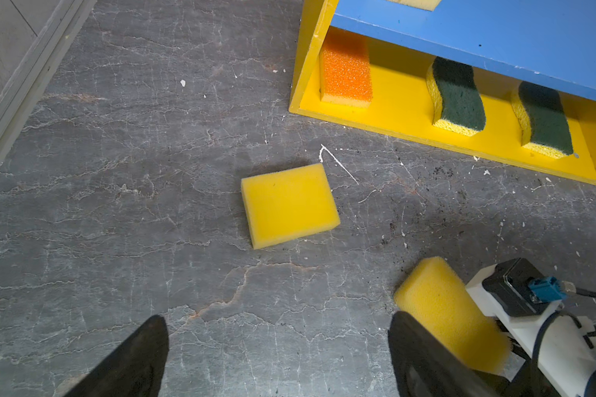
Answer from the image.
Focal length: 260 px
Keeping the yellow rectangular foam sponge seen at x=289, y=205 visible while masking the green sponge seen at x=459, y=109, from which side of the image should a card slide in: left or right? right
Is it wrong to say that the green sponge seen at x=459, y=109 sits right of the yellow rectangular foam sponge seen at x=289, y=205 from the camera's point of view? no
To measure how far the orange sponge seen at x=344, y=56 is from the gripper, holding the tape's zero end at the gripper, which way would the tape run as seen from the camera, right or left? right
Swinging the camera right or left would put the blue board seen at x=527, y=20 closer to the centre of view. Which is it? right
